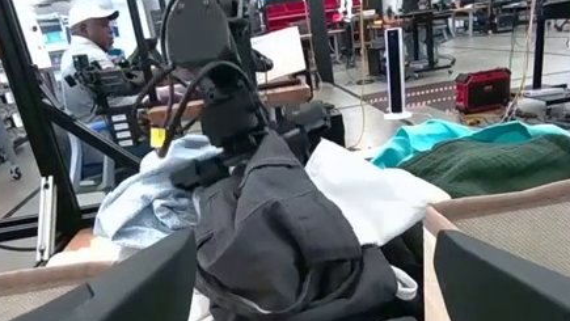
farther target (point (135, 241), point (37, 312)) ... point (135, 241)
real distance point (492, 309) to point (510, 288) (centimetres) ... 0.8
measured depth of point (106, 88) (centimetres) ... 213.6
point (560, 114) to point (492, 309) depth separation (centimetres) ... 374.5
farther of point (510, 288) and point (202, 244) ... point (202, 244)
